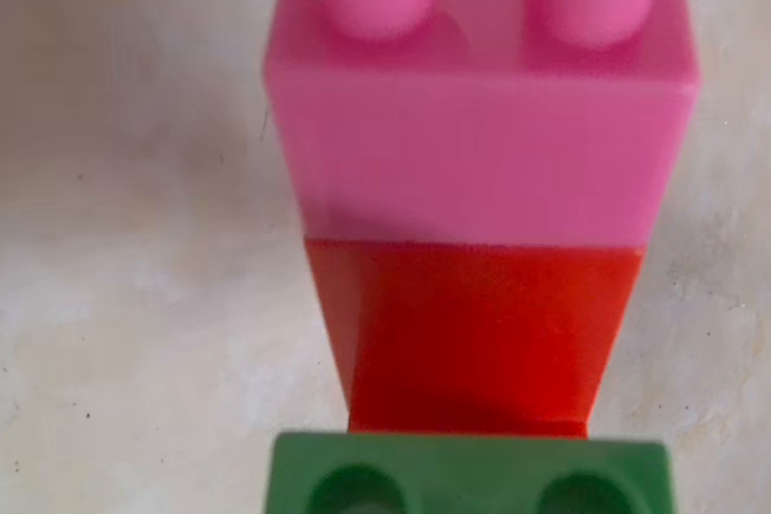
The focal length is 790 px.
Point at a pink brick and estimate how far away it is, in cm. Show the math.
Location: (486, 135)
Endpoints: (266, 52), (687, 16)
Size in the image = √((687 - 266)² + (52 - 16)²) = 423 px
Physical size ≈ 3.2 cm
Distance from the camera = focal length × physical size / size in the image = 790 × 3.2 / 423 = 6.0 cm
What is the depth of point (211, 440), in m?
0.178
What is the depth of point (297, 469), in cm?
6.6
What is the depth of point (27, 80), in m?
0.146
